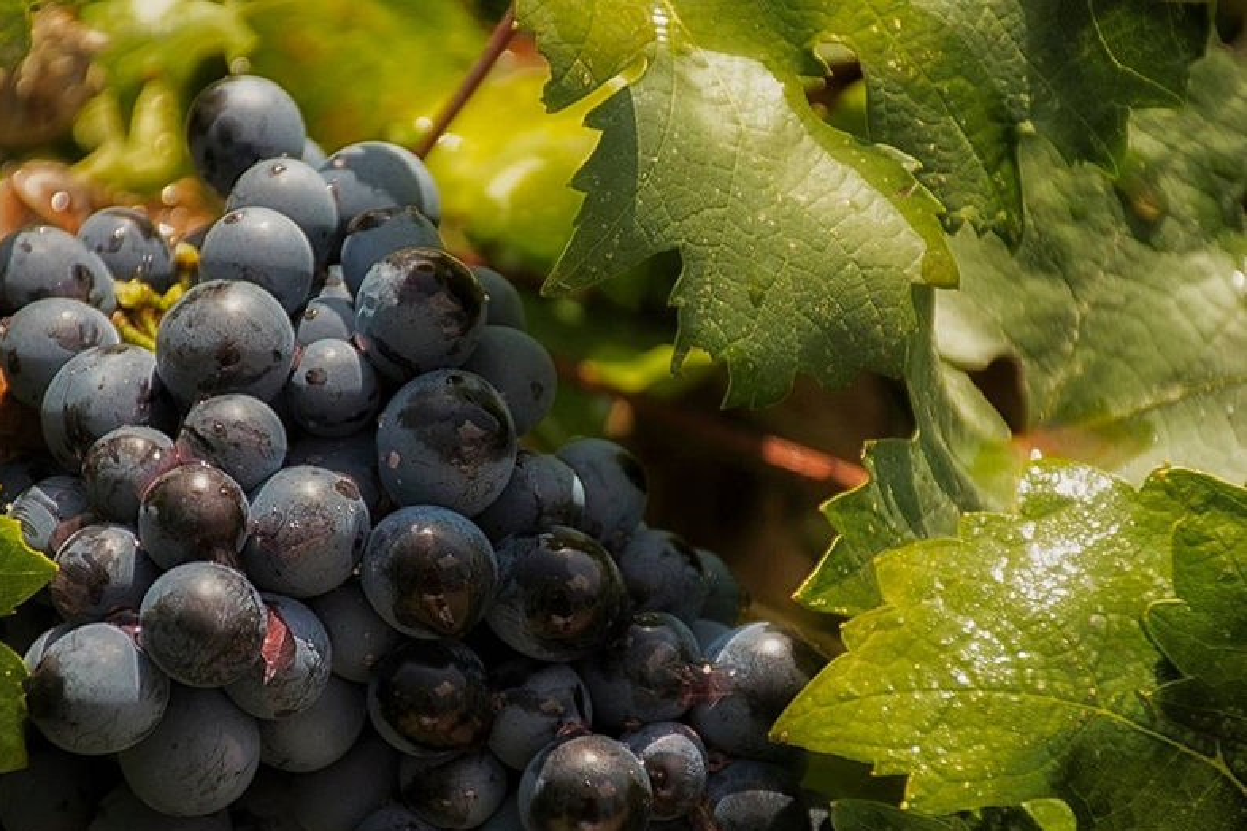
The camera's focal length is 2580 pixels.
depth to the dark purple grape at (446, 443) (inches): 11
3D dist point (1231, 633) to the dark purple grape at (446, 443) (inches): 3
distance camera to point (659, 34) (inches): 12
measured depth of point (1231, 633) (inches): 11
